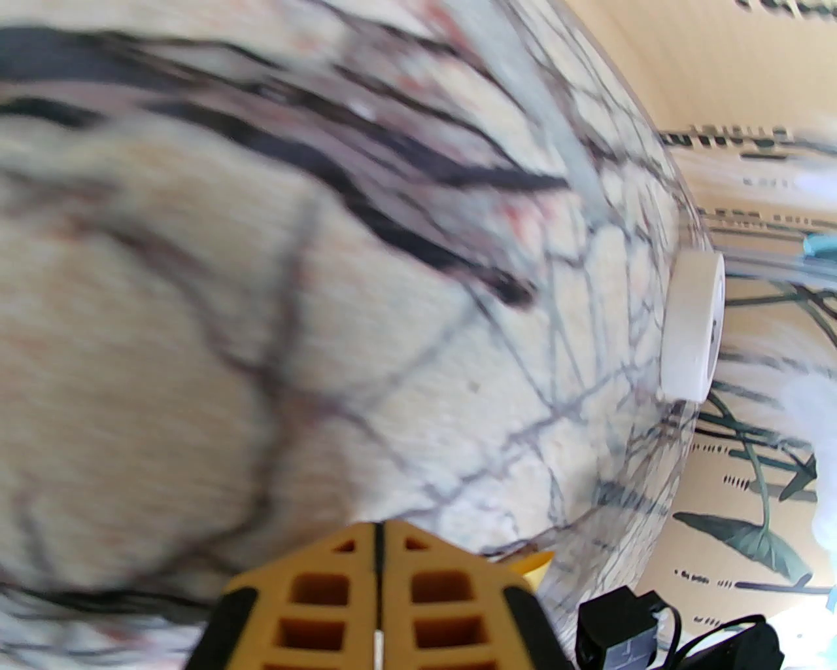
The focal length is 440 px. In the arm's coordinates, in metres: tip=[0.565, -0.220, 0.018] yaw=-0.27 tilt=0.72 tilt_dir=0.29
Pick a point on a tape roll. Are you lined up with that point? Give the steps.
Tape roll: pixel (693, 324)
Spot straight below the gripper: (345, 516)
Error right in the picture ≈ 0.260 m
Error up in the picture ≈ 0.028 m
Picture right, in the arm's axes = (cos(yaw), sin(yaw)) = (cos(-0.27), sin(-0.27)) = (0.964, -0.267)
Picture up, in the arm's axes = (-sin(yaw), cos(yaw)) = (0.267, 0.964)
Move = error right * picture right + error up * picture up = 0.260 * (0.964, -0.267) + 0.028 * (0.267, 0.964) = (0.258, -0.042) m
Goal = tip + move = (0.565, -0.220) + (0.258, -0.042) = (0.823, -0.262) m
Distance to move = sqrt(0.258^2 + (-0.042)^2) = 0.261 m
Lined up (within 0.02 m)? 0.261 >= 0.02, so no
